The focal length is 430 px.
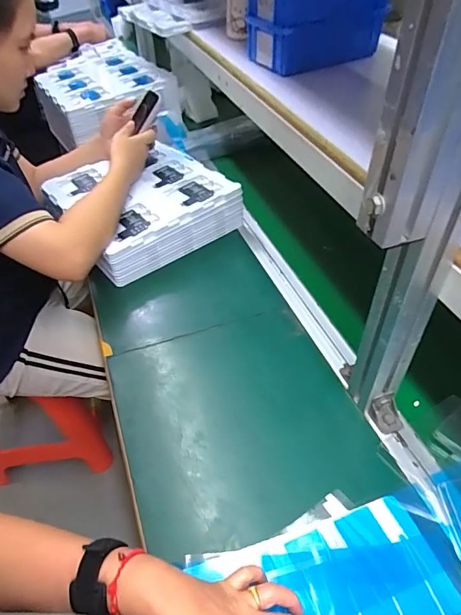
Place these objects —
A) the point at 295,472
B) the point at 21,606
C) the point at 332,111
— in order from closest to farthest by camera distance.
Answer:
1. the point at 21,606
2. the point at 295,472
3. the point at 332,111

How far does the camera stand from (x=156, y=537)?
0.423m

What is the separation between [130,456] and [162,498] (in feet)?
0.233

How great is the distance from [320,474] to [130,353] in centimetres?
31.1

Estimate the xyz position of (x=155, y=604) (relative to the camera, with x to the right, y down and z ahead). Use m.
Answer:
(-0.058, 0.234, 0.305)

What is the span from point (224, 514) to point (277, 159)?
32.59 inches

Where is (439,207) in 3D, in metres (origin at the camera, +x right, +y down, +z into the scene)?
(0.158, -0.073, 0.352)

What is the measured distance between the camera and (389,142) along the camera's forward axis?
323mm

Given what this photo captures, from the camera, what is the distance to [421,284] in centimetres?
40.7

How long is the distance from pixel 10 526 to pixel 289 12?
736 mm

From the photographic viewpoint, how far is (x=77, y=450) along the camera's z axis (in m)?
1.174

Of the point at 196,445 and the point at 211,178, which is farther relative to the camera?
the point at 211,178

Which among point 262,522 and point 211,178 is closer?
point 262,522

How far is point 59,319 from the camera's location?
898mm

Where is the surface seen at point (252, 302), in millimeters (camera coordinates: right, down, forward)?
(33, -5, 684)

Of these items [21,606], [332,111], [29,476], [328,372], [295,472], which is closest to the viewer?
[21,606]

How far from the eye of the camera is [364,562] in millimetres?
403

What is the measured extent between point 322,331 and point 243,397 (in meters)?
0.156

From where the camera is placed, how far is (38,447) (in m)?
1.131

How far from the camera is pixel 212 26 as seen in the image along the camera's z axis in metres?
0.943

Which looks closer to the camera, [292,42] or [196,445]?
[196,445]

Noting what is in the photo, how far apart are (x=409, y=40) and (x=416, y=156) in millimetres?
67

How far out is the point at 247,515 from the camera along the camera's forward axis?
0.441 meters
